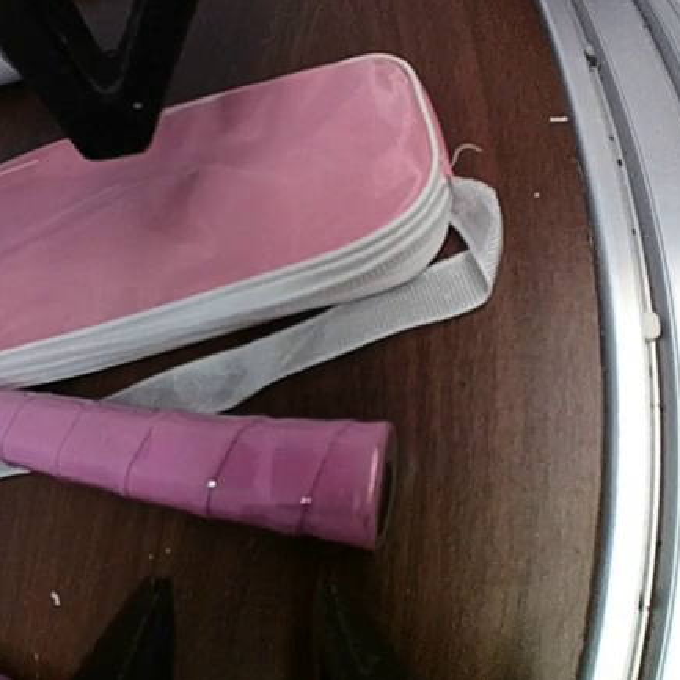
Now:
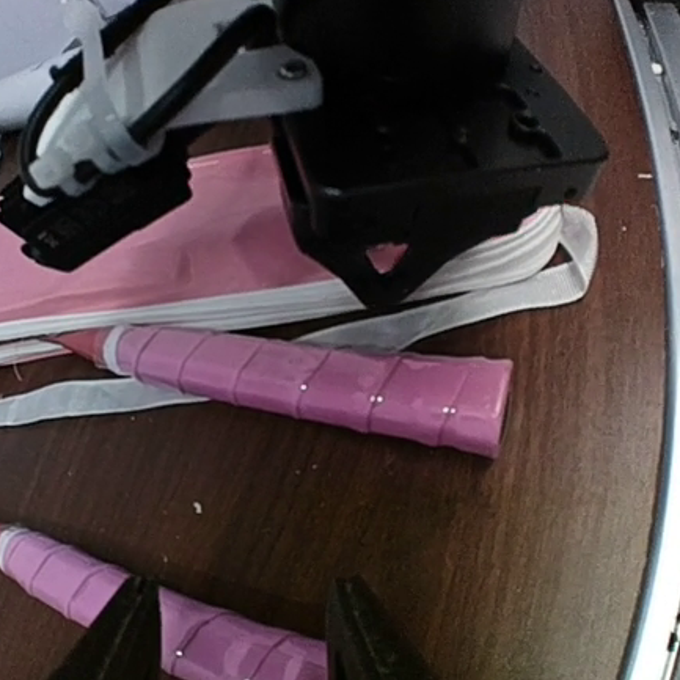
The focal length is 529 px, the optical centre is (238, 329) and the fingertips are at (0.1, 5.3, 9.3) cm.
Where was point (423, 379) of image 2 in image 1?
[272, 454]
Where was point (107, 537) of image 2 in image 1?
out of view
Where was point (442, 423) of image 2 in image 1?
[298, 515]
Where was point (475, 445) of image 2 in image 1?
[344, 535]
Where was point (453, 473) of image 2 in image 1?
[329, 555]
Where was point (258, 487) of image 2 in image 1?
[112, 575]
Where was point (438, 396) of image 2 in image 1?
[292, 481]
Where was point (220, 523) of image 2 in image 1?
[80, 617]
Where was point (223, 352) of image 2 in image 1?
[42, 420]
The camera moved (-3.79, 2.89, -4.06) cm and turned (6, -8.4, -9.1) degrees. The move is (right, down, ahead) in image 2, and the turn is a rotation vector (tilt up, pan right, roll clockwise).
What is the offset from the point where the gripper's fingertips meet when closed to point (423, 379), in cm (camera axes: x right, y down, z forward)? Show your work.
Match in image 1: (272, 454)
Lens distortion: small
Corrected for the turn = (272, 454) rotated by (-6, 8.4, 9.1) degrees = (327, 527)
Parallax in y = 527 - 379 = 148 px
Pixels from centre = 527 - 329 = 198 px
Depth = (focal length * move down - pixels from centre * move ahead) / parallax = (529 * 2.89 - 198 * (-4.06)) / 148 = (1528.81 - (-803.88)) / 148 = 2332.69 / 148 = 15.8 cm
Right of the camera ~ 5.8 cm
Down from the camera ~ 1.6 cm
Offset = (right, down, depth) - fingertips = (5.8, 1.6, 15.8) - (0.1, 5.3, 9.3) = (5.7, -3.7, 6.5) cm
Between the fingers? no
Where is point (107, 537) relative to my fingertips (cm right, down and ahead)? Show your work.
Match in image 1: out of view, so can't triangulate
Depth ~ 20.3 cm
Right of the camera ~ -5.4 cm
Down from the camera ~ 8.6 cm
Offset = (right, down, depth) - fingertips = (-5.4, 8.6, 20.3) - (0.1, 5.3, 9.3) = (-5.5, 3.3, 11.0) cm
Between the fingers? no
